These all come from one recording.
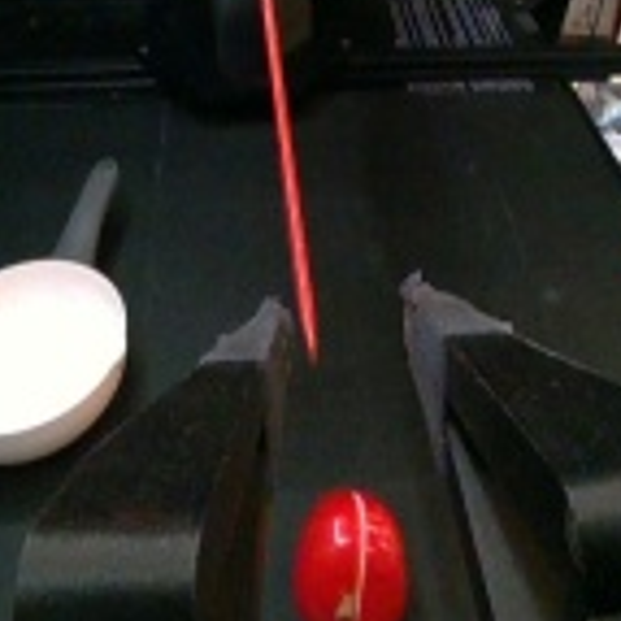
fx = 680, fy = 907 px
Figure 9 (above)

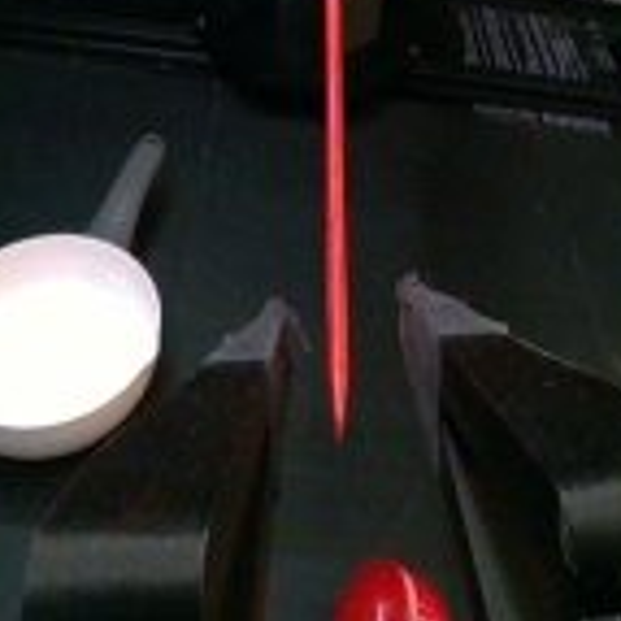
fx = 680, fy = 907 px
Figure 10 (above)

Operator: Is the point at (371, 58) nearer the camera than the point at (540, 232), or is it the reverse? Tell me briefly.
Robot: Going with the point at (540, 232).
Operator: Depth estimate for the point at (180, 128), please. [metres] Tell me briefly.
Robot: Looks like 0.531 m.
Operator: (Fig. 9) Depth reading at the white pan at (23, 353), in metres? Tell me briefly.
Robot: Around 0.433 m.
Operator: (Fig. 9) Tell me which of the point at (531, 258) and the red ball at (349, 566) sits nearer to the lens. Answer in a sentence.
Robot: Pretty sure it's the red ball at (349, 566).
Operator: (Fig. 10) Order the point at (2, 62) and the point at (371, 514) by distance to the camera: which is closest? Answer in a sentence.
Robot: The point at (371, 514) is in front.
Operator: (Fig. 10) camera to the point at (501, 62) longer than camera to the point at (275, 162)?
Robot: yes
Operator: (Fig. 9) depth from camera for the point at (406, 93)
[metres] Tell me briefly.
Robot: 0.628 m.
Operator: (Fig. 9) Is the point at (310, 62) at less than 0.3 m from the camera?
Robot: no
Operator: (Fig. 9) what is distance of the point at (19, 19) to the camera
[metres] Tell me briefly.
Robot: 0.716 m, roughly.
